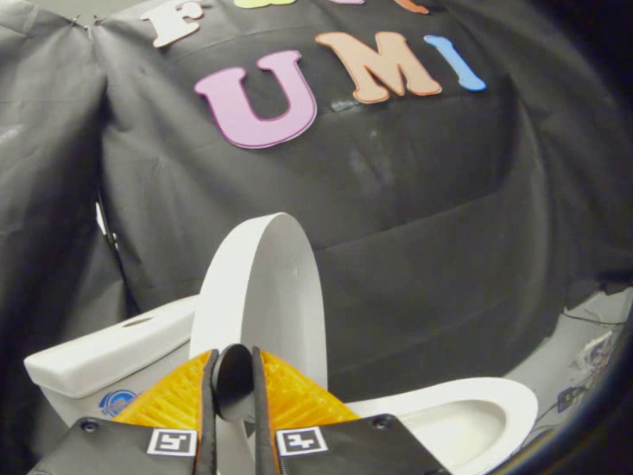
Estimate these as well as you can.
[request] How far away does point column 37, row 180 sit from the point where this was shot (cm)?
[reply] Somewhere near 32.6 centimeters.
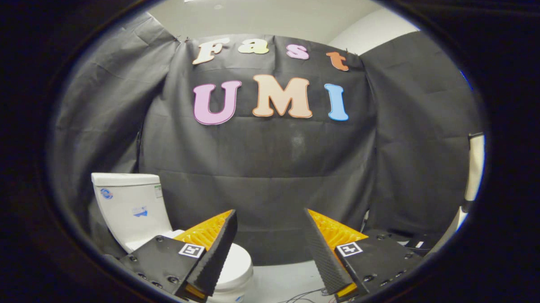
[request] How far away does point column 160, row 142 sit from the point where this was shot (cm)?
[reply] Somewhere near 69.8 centimeters.
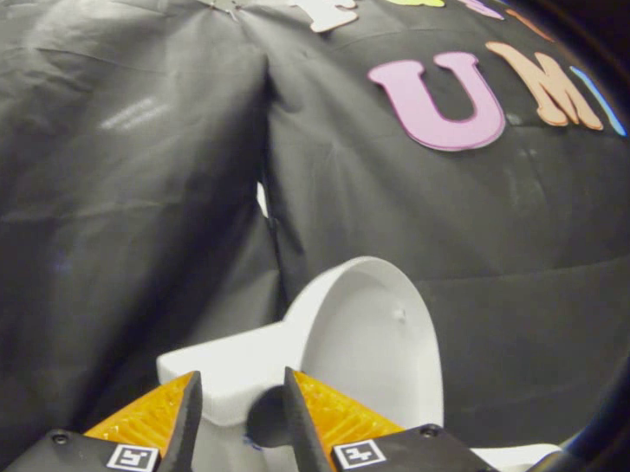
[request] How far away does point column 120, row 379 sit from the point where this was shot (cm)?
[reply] Somewhere near 27.5 centimeters.
